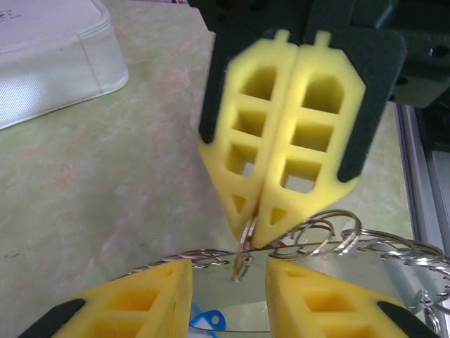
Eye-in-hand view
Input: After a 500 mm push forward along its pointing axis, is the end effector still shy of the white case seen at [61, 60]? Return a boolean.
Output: false
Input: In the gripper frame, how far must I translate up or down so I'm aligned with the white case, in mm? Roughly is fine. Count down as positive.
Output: -24
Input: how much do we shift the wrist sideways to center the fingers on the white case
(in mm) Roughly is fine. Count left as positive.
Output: 210
